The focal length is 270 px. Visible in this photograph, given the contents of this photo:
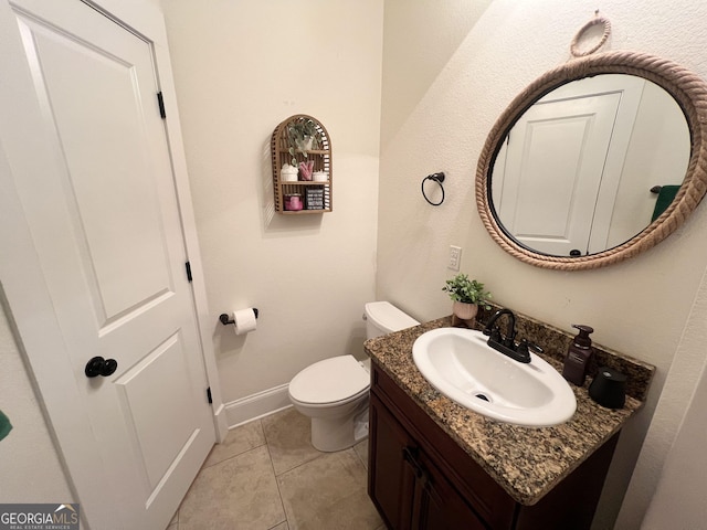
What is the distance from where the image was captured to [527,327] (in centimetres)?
101

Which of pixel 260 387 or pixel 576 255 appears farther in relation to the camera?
pixel 260 387

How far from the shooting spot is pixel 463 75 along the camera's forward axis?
3.76ft

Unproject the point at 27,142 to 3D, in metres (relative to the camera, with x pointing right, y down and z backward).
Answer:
(-0.80, -0.30, -0.66)

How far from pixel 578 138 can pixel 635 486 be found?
102 cm

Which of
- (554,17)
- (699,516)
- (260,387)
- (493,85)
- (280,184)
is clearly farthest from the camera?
(260,387)

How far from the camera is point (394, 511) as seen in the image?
1012 millimetres

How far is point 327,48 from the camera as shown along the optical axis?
146cm

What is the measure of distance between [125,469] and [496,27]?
2101mm

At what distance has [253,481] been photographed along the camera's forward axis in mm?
1386

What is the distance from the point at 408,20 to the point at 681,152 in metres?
1.33

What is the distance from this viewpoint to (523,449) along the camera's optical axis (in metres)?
0.61

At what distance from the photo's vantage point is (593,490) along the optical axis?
0.81 metres

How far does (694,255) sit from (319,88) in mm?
1627

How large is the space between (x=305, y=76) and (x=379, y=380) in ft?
5.09

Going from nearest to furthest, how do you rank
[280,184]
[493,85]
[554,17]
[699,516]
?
[699,516] < [554,17] < [493,85] < [280,184]

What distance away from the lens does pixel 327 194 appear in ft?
5.17

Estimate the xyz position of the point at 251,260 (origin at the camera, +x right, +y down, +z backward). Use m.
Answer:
(-0.58, -0.03, -1.52)

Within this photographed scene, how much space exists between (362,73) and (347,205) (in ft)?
2.51

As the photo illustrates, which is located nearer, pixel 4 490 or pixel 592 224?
pixel 4 490

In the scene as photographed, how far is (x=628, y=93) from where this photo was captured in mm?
748

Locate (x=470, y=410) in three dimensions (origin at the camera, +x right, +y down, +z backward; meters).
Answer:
(0.31, 0.39, -0.72)

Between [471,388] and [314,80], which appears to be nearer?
[471,388]
